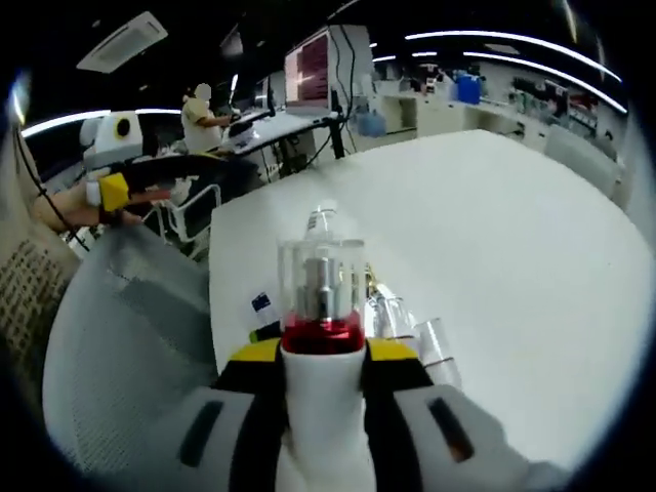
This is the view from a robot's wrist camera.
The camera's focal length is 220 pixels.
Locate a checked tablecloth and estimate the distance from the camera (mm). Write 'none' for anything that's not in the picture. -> none
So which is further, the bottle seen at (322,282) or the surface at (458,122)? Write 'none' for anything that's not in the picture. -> In this photo, of the bottle seen at (322,282) and the surface at (458,122), the more distant one is the surface at (458,122).
